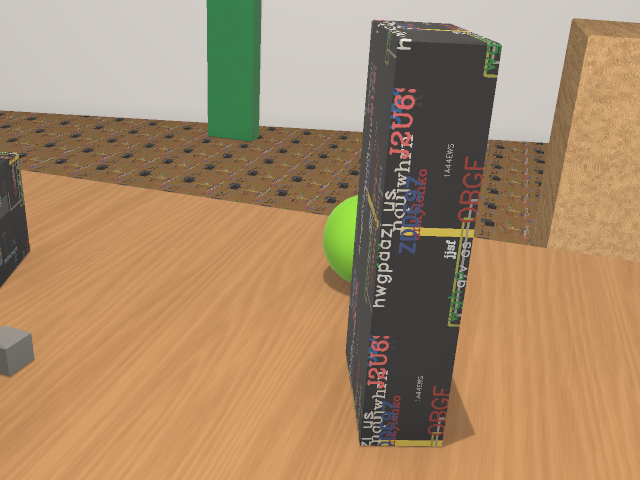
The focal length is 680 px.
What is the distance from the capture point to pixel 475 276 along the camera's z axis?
485mm

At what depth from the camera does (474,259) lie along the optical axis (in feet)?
1.685

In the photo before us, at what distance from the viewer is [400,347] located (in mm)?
289

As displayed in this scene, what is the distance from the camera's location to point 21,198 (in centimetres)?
46.3

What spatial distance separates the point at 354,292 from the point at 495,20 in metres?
3.302

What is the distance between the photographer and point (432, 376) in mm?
295

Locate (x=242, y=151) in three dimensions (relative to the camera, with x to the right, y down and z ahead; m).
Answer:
(-0.352, -0.402, 3.089)

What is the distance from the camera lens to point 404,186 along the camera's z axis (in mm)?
261

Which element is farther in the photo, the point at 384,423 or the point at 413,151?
the point at 384,423

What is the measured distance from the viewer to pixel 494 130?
354.9 cm

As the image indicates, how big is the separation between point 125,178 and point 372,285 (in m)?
2.490

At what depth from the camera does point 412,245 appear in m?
0.271

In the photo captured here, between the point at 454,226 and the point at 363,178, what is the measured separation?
70 mm

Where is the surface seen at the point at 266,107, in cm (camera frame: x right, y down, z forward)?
(-27.8, -68.9, 353.6)

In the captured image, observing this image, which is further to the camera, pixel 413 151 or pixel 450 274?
pixel 450 274

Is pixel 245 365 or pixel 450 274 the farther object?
pixel 245 365

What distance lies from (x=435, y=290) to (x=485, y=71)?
0.292 ft

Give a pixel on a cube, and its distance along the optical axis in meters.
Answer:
[14, 349], 0.342 meters
